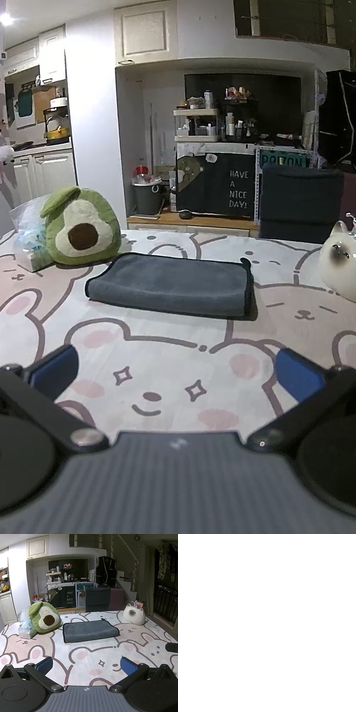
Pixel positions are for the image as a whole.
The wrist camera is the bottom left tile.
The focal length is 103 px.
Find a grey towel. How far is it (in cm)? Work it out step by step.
Pixel: (89, 630)
Opposite edges: (62, 633), (115, 627)
Size in pixels = √((115 - 62)² + (633 - 627)²) = 53 px
Physical size ≈ 30.3 cm
Depth = focal length · physical size / size in pixels = 103 · 30.3 / 53 = 58.9 cm
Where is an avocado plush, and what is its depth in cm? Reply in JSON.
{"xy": [44, 619], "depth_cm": 53.9}
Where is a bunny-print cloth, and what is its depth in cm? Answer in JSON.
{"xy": [87, 657], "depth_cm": 42.4}
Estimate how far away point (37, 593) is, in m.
2.21
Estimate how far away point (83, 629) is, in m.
0.58
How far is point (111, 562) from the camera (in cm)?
176.7
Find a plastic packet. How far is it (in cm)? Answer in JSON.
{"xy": [26, 628], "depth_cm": 49.2}
